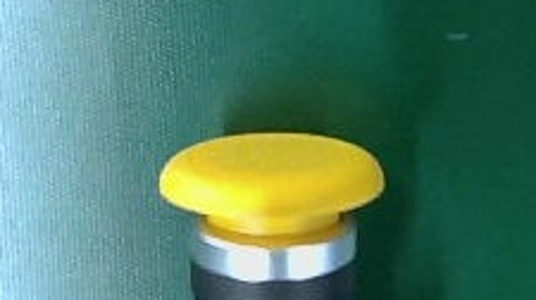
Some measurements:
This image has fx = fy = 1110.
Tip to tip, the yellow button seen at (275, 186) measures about 39 millimetres.
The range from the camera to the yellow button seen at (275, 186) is 193 millimetres.
